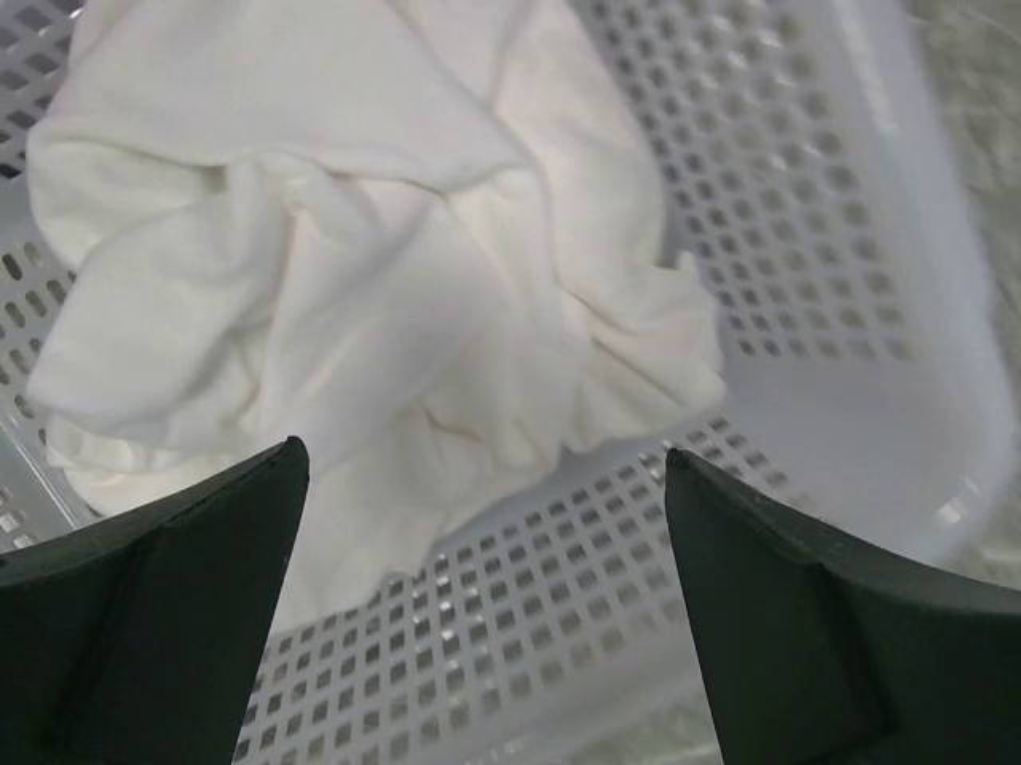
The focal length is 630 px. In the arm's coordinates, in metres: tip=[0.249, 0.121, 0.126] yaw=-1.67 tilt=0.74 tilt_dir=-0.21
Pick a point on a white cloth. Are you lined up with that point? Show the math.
White cloth: at (359, 227)
Going straight down, the gripper lands at: (473, 412)
Error right in the image ~ -0.033 m
Error up in the image ~ 0.057 m
Image right, in the arm's axes = (cos(yaw), sin(yaw)) = (cos(-1.67), sin(-1.67)) = (-0.099, -0.995)
Image up, in the arm's axes = (-sin(yaw), cos(yaw)) = (0.995, -0.099)
Move = error right * image right + error up * image up = -0.033 * (-0.099, -0.995) + 0.057 * (0.995, -0.099) = (0.060, 0.027) m
New position = tip + move = (0.249, 0.121) + (0.060, 0.027) = (0.309, 0.148) m
Length of the move = sqrt(0.060**2 + 0.027**2) = 0.066 m
Lined up (within 0.02 m)? 0.066 >= 0.02, so no
